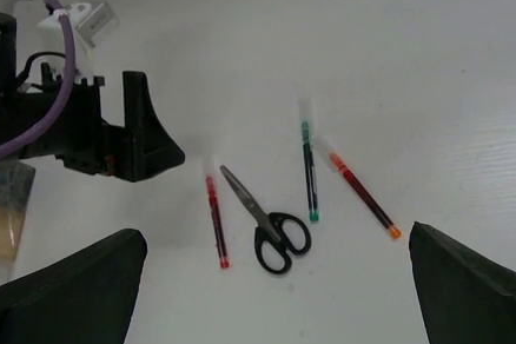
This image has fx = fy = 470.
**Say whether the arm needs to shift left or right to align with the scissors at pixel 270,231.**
left

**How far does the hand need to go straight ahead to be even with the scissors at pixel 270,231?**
0.195 m

